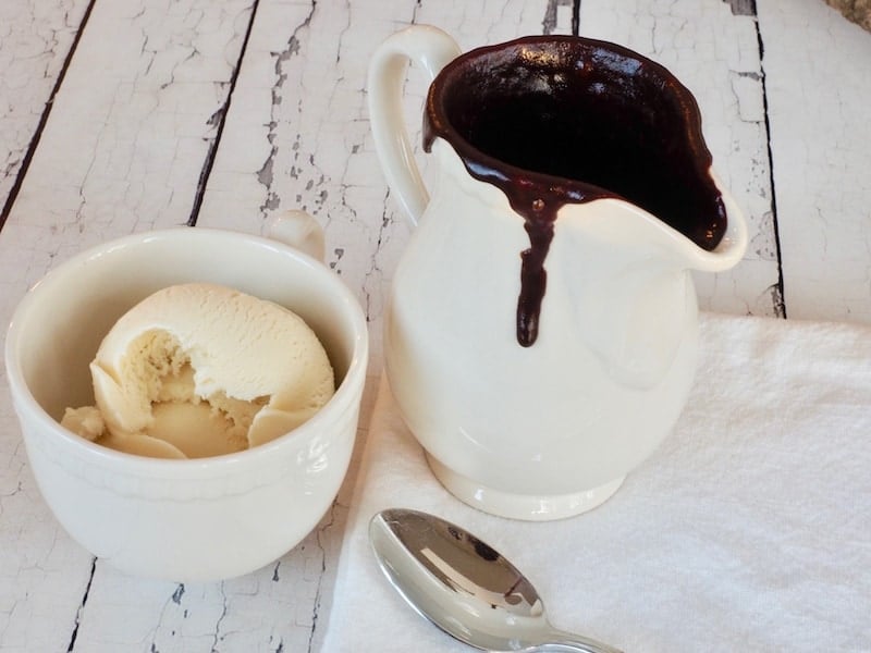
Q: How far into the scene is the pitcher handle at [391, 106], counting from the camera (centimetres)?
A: 47.9 centimetres
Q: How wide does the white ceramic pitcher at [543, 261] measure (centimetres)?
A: 8.5 centimetres
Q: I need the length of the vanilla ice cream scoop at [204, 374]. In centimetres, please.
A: 6.8 centimetres
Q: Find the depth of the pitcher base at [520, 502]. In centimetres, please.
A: 46.6 centimetres
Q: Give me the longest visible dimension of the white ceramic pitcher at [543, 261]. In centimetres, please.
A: 12.0 centimetres
